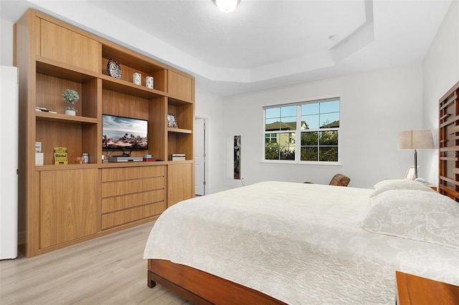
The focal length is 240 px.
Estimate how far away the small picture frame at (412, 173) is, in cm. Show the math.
Opposite edges: (413, 166), (410, 179)
Actual span ≈ 20.7 cm
Span in the image = √((413 − 410)² + (179 − 166)²) = 13 px
Depth = focal length × actual span ÷ span in the image = 240 × 20.7 ÷ 13 = 382.2 cm
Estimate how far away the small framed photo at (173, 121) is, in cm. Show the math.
Opposite edges: (172, 113), (172, 128)
Actual span ≈ 27.2 cm
Span in the image = 128 − 113 = 15 px
Depth = focal length × actual span ÷ span in the image = 240 × 27.2 ÷ 15 = 435.2 cm
